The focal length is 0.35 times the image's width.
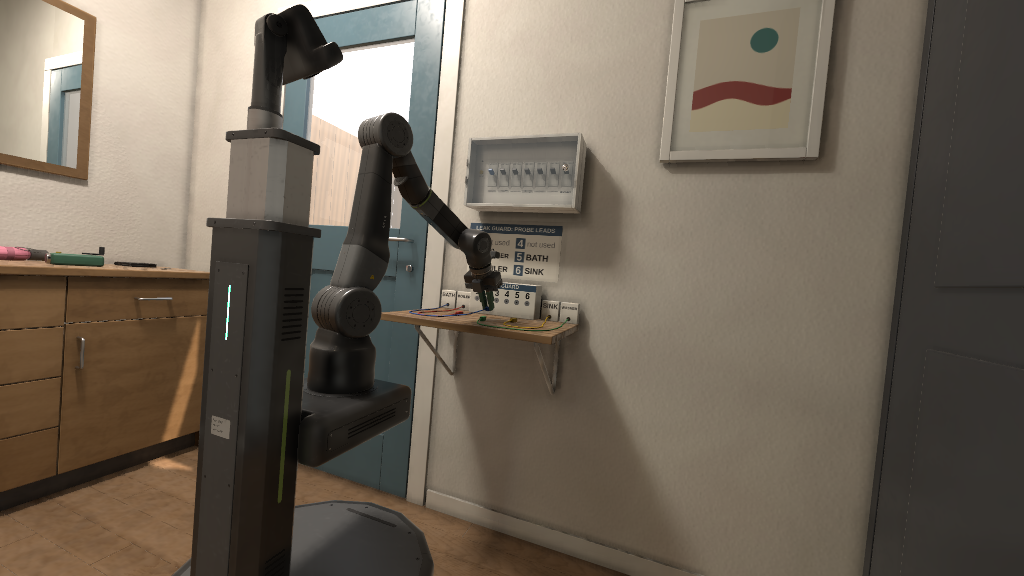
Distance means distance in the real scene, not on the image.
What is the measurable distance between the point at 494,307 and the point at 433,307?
1.194ft

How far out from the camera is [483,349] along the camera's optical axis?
1473 mm

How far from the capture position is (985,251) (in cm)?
76.3

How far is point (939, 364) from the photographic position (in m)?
0.855

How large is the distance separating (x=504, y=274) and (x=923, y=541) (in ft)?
4.116

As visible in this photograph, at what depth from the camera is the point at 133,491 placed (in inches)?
58.57

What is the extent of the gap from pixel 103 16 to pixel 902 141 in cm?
302.0

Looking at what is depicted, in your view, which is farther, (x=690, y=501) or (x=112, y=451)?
(x=112, y=451)

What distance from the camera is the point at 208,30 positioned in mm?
2024

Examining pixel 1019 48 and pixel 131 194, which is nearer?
pixel 1019 48

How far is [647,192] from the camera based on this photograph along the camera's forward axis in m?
1.271

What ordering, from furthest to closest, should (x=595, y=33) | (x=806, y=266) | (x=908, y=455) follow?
(x=595, y=33)
(x=806, y=266)
(x=908, y=455)

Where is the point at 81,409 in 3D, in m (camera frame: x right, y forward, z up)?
(-1.597, 1.443, -0.451)

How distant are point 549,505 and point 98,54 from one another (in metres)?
2.660

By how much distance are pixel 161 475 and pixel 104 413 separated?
0.332 meters

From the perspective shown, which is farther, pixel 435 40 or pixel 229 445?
pixel 435 40

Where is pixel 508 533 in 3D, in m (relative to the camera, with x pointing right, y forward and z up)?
(-0.013, 1.423, -0.898)

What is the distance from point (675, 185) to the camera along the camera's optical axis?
1.242 m

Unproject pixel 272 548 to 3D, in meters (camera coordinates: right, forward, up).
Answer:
(-0.424, 0.690, -0.462)

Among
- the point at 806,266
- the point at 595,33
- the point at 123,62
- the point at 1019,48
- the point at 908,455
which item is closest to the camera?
the point at 1019,48

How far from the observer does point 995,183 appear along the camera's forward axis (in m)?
0.755

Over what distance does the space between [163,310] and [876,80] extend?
2.636 metres

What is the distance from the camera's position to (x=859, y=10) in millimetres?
1080
